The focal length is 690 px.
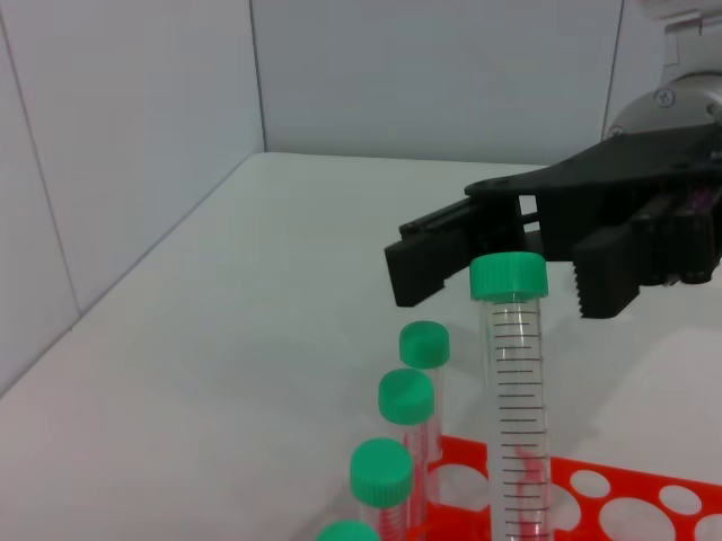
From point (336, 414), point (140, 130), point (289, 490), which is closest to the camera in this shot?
point (289, 490)

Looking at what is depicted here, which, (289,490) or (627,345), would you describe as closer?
(289,490)

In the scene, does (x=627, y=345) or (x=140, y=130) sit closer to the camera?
(x=627, y=345)

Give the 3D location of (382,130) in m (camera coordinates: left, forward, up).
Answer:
(-0.034, 0.786, 0.164)

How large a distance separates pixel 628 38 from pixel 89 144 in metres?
0.514

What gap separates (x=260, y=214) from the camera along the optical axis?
66.6cm

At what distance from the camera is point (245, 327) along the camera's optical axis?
0.501 meters

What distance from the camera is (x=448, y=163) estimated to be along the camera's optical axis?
77.3 centimetres

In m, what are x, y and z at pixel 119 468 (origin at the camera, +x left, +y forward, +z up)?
(0.130, 0.384, -0.108)

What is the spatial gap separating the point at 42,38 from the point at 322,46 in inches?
14.43

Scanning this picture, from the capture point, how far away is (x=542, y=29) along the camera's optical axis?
0.695 m

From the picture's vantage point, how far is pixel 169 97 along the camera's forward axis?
1.968 ft

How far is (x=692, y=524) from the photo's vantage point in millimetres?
280

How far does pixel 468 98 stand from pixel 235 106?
25.1cm

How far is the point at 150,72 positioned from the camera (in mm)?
565

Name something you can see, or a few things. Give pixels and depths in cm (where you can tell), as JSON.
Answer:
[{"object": "rack", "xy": [632, 500], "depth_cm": 29.8}, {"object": "tube", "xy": [513, 395]}]

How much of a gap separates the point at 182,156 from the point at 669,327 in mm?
435

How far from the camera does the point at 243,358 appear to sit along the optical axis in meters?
0.468
